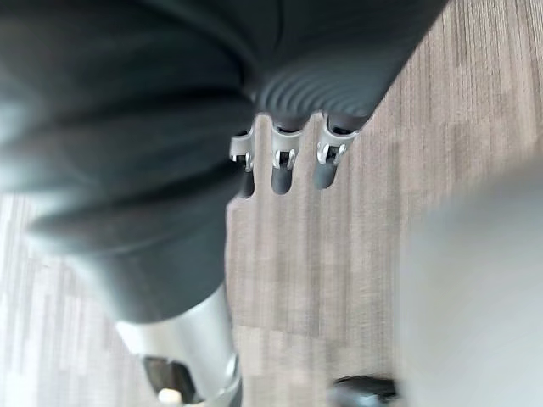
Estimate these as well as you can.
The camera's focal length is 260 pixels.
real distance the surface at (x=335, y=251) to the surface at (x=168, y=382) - 54.7 centimetres
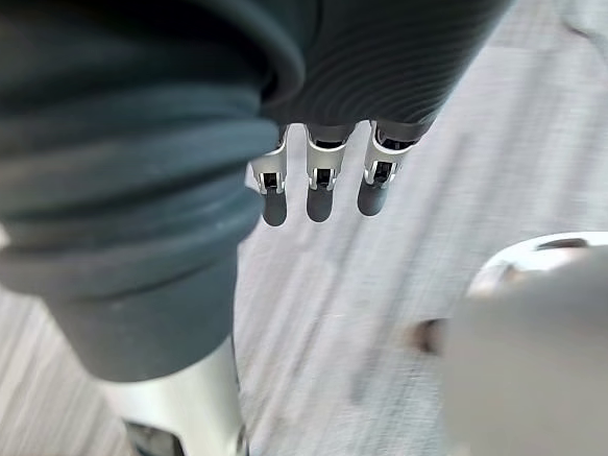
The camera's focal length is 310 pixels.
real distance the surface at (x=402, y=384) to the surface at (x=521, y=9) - 69.2 centimetres
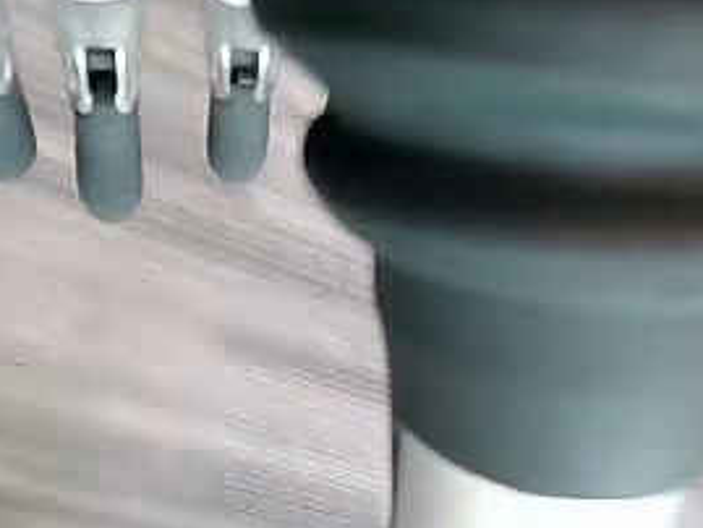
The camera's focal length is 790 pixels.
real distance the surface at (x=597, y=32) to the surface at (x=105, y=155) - 14.4 centimetres
